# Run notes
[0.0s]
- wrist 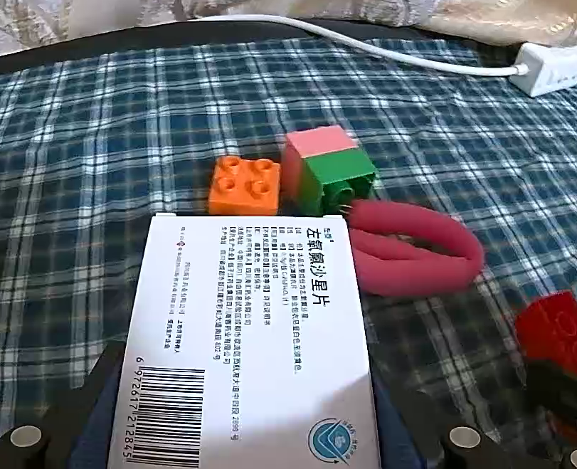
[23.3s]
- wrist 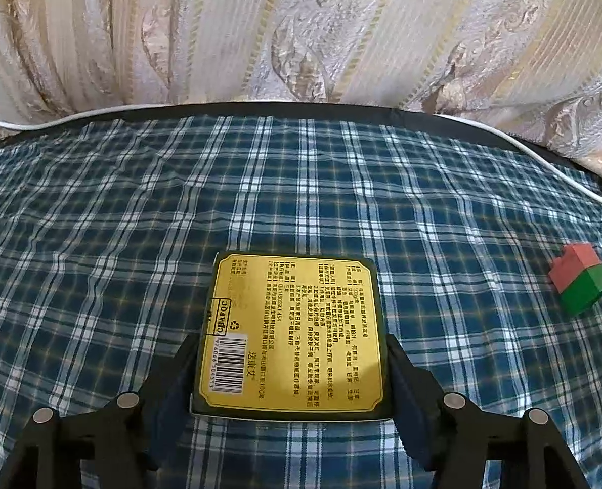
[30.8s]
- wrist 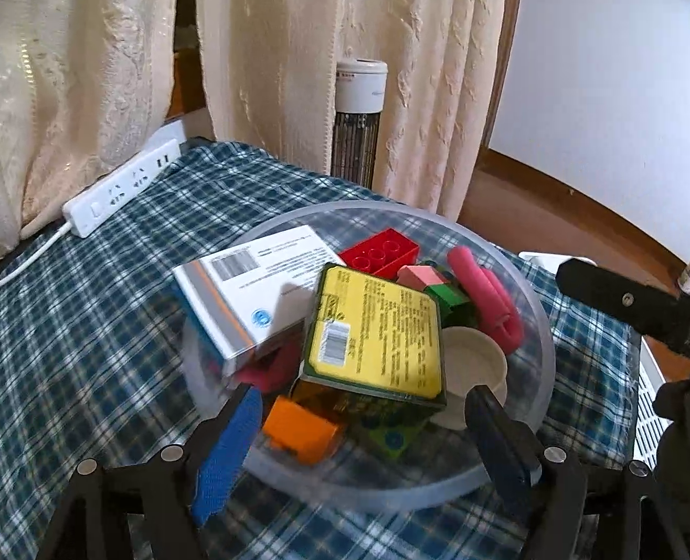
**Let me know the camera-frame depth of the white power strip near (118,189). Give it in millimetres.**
The depth at the white power strip near (118,189) is 316 millimetres.

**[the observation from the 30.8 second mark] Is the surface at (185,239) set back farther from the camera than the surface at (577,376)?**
Yes.

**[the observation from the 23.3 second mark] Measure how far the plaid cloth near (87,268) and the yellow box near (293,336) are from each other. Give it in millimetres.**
The vector from the plaid cloth near (87,268) to the yellow box near (293,336) has a length of 134 millimetres.

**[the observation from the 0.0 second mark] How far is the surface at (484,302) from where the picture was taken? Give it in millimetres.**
The z-distance from the camera to the surface at (484,302) is 201 millimetres.

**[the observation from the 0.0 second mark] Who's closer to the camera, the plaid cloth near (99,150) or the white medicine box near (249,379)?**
In the depth comparison of the plaid cloth near (99,150) and the white medicine box near (249,379), the closer one is the white medicine box.

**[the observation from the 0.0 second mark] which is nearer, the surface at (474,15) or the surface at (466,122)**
Comparing the surface at (474,15) and the surface at (466,122), the smaller distance from the camera belongs to the surface at (466,122).

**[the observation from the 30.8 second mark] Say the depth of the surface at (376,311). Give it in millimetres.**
The image puts the surface at (376,311) at a depth of 149 millimetres.

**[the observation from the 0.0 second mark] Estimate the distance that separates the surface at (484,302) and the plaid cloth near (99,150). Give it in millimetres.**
The distance of the surface at (484,302) from the plaid cloth near (99,150) is about 226 millimetres.

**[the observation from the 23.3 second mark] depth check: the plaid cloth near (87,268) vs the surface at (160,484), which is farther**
When the plaid cloth near (87,268) and the surface at (160,484) are compared by camera distance, the farther is the plaid cloth near (87,268).

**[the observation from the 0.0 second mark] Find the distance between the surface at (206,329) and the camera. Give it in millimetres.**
From the lens, the surface at (206,329) is about 111 millimetres away.

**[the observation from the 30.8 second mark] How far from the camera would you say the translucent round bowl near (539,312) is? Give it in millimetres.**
By my estimate, the translucent round bowl near (539,312) is 187 millimetres from the camera.

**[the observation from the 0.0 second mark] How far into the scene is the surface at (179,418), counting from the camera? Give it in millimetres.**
The surface at (179,418) has a depth from the camera of 94 millimetres.

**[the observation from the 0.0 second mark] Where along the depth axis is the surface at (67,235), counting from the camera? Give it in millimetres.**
The distance from the camera to the surface at (67,235) is 196 millimetres.

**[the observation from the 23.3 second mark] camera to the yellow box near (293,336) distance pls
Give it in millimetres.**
The distance between the lens and the yellow box near (293,336) is 101 millimetres.

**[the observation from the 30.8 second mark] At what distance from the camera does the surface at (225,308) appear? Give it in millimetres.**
Looking through the camera, the surface at (225,308) is about 157 millimetres away.

